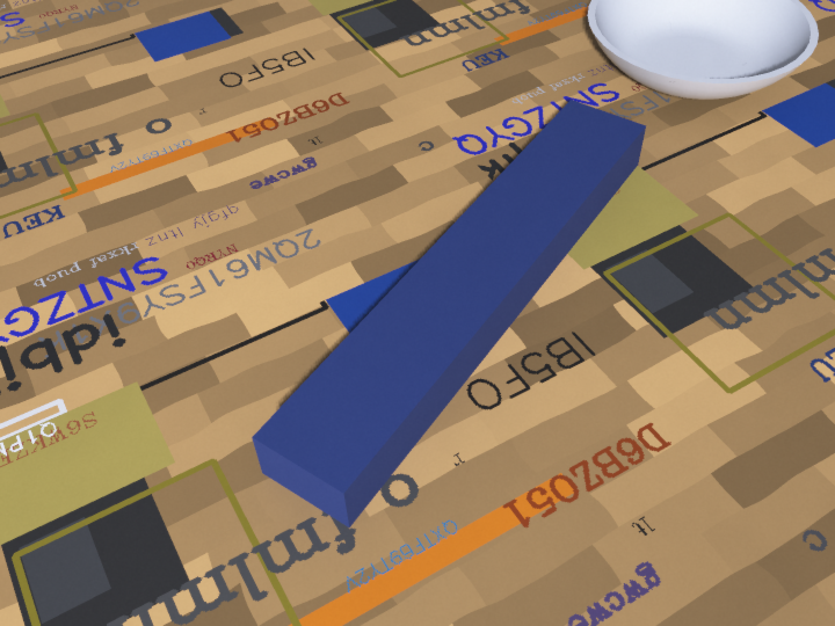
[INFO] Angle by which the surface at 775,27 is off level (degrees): 49 degrees
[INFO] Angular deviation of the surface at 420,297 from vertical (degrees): 90 degrees
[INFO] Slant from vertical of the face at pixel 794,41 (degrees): 35 degrees
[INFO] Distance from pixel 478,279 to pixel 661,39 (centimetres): 17.8 cm
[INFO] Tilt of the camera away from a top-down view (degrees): 42 degrees
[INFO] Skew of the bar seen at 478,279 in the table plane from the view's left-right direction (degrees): 56 degrees
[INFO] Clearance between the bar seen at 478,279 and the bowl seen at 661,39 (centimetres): 2.6 cm
